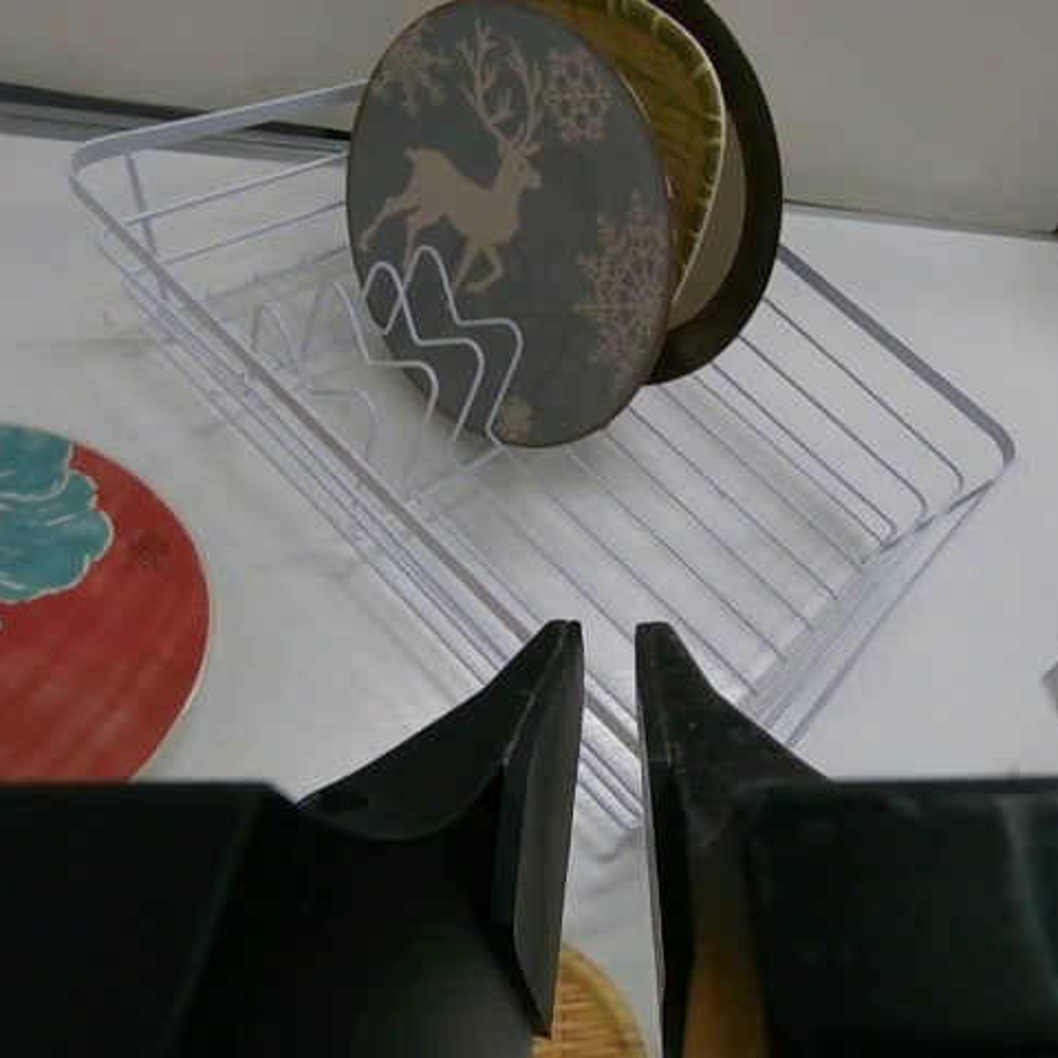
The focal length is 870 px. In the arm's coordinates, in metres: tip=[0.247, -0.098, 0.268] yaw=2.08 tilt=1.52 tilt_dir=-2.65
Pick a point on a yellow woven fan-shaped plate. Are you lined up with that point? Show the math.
Yellow woven fan-shaped plate: at (596, 1026)
Going straight down, the gripper lands at: (423, 942)
Gap right in the image ≈ 0.072 m
Gap up in the image ≈ -0.029 m
Image right, in the arm's axes = (cos(yaw), sin(yaw)) = (cos(2.08), sin(2.08)) = (-0.487, 0.873)
Image up, in the arm's axes = (-sin(yaw), cos(yaw)) = (-0.873, -0.487)
Move = gap right × image right + gap up × image up = 0.072 × (-0.487, 0.873) + (-0.029) × (-0.873, -0.487) = (-0.010, 0.077) m
New position = tip + move = (0.247, -0.098) + (-0.010, 0.077) = (0.237, -0.021) m
Length of the move = √((-0.010)² + 0.077²) = 0.078 m
Lined up (within 0.02 m)? 0.078 ≥ 0.02, so no
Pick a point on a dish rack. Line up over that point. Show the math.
Dish rack: at (768, 501)
Going straight down, the gripper lands at: (423, 942)
Gap right in the image ≈ 0.181 m
Gap up in the image ≈ 0.276 m
Image right, in the arm's axes = (cos(yaw), sin(yaw)) = (cos(2.08), sin(2.08)) = (-0.487, 0.873)
Image up, in the arm's axes = (-sin(yaw), cos(yaw)) = (-0.873, -0.487)
Move = gap right × image right + gap up × image up = 0.181 × (-0.487, 0.873) + 0.276 × (-0.873, -0.487) = (-0.329, 0.024) m
New position = tip + move = (0.247, -0.098) + (-0.329, 0.024) = (-0.082, -0.074) m
Length of the move = √((-0.329)² + 0.024²) = 0.330 m
Lined up already (within 0.02 m)? 0.330 ≥ 0.02, so no
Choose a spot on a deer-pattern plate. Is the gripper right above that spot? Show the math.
Deer-pattern plate: at (503, 153)
Going straight down, the gripper lands at: (423, 942)
Gap right in the image ≈ -0.027 m, ignoring height (the point only appears right of the landing spot because of the viewpoint)
Gap up in the image ≈ 0.320 m
Image right, in the arm's axes = (cos(yaw), sin(yaw)) = (cos(2.08), sin(2.08)) = (-0.487, 0.873)
Image up, in the arm's axes = (-sin(yaw), cos(yaw)) = (-0.873, -0.487)
Move = gap right × image right + gap up × image up = -0.027 × (-0.487, 0.873) + 0.320 × (-0.873, -0.487) = (-0.266, -0.179) m
New position = tip + move = (0.247, -0.098) + (-0.266, -0.179) = (-0.019, -0.277) m
Length of the move = √((-0.266)² + (-0.179)²) = 0.321 m
Lined up (within 0.02 m)? 0.321 ≥ 0.02, so no
